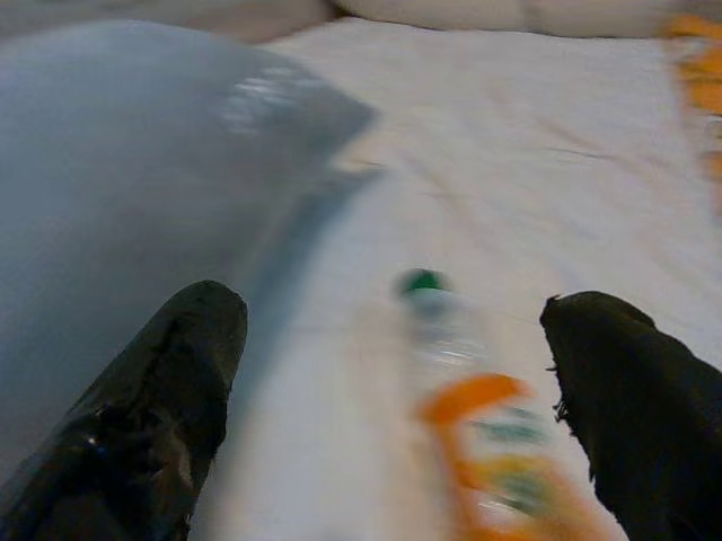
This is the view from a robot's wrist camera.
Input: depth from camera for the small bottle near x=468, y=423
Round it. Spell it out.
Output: Twenty-one centimetres
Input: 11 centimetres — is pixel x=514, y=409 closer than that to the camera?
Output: No
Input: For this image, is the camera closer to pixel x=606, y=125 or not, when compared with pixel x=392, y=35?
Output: Yes
